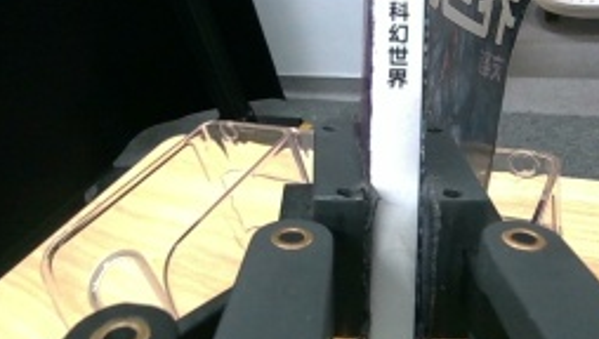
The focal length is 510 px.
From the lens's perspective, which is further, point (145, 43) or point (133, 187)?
point (145, 43)

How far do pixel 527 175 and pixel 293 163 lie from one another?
0.145m

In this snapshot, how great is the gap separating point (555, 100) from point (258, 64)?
102.8cm

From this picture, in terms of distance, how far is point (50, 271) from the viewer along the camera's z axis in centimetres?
29.7

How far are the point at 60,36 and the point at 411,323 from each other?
1671mm

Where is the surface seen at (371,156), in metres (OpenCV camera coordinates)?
(0.011, -0.002, 0.079)

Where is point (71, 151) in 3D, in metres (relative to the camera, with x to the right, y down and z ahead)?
(-0.712, -0.059, 1.662)

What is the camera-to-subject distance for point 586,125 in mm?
1310

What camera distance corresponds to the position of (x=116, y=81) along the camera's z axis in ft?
5.680

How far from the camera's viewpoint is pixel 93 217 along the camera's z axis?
31.3 centimetres

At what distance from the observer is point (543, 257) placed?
6.7 centimetres

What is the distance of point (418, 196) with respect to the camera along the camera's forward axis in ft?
0.258

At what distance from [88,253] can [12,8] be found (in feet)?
4.426

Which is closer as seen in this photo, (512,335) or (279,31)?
(512,335)

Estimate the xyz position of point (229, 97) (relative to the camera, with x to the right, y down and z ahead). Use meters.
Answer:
(-0.249, -0.264, 1.873)

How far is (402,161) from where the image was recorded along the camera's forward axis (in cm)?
7.8

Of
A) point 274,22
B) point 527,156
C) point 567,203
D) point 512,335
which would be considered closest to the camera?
point 512,335

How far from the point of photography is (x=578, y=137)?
4.226 feet

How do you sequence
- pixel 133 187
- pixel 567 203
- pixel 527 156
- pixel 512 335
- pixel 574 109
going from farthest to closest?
1. pixel 574 109
2. pixel 567 203
3. pixel 133 187
4. pixel 527 156
5. pixel 512 335

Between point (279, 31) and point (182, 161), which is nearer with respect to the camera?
point (182, 161)

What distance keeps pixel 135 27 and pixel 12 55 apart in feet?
1.325

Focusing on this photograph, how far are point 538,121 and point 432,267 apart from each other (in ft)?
4.821

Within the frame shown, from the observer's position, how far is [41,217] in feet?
5.337
